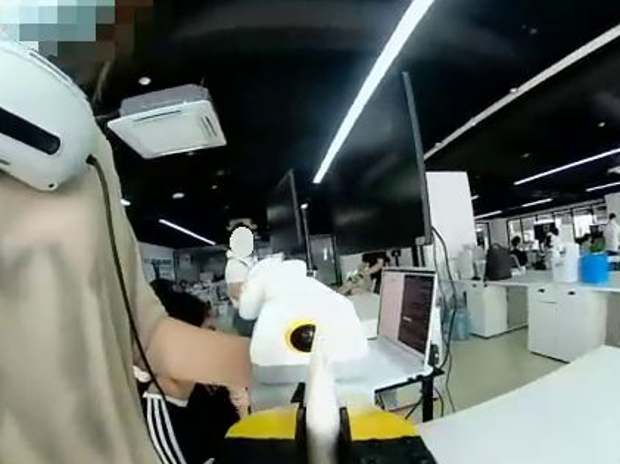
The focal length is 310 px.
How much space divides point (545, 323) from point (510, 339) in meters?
0.86

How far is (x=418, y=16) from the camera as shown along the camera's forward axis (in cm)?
142.8

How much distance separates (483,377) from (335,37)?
3.00 m

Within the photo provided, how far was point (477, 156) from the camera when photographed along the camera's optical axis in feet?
13.81

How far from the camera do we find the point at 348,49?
2.15 meters

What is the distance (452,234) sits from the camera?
4373 millimetres

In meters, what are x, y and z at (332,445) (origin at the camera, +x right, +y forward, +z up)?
(0.007, 0.086, -0.071)

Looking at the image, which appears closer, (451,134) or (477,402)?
(477,402)

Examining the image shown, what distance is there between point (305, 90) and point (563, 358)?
3407mm

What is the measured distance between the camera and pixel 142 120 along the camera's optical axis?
2.26m

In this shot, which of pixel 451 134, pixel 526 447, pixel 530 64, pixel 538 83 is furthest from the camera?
pixel 451 134

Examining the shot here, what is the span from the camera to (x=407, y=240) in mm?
593

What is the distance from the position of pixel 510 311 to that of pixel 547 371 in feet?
4.79

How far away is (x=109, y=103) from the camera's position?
226.2 cm

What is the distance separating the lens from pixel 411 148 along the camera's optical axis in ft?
1.82

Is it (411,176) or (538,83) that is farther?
(538,83)

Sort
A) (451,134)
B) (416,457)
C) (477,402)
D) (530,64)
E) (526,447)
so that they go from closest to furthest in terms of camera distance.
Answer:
(416,457) < (526,447) < (477,402) < (530,64) < (451,134)

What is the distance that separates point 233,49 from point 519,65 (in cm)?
247.7

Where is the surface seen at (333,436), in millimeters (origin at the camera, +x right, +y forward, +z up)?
(7, 87, -68)

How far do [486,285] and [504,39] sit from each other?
8.859 feet

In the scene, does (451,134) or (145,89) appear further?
(451,134)

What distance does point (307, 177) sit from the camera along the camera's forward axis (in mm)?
4616

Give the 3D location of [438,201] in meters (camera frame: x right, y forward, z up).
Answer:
(1.978, 4.534, 0.518)
